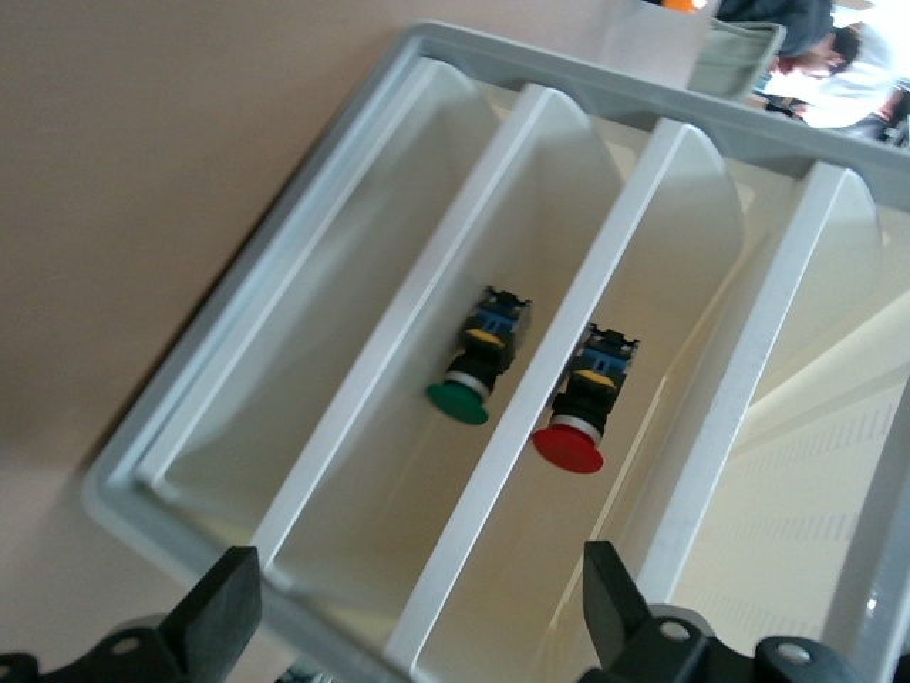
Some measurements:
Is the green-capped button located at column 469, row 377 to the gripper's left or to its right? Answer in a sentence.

In the photo, the green-capped button located at column 469, row 377 is found to the right of the gripper.

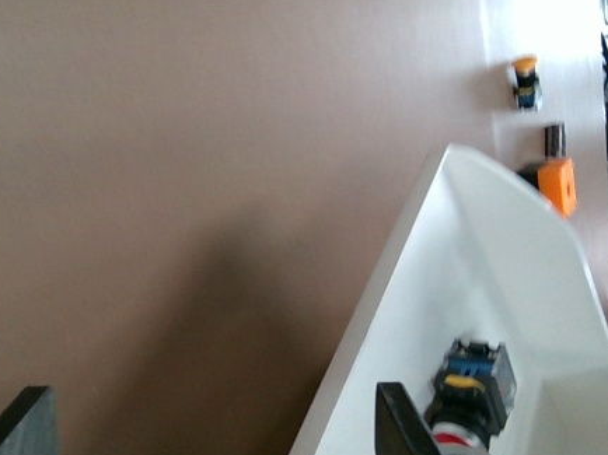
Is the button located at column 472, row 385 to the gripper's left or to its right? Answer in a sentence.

In the photo, the button located at column 472, row 385 is found to the right of the gripper.

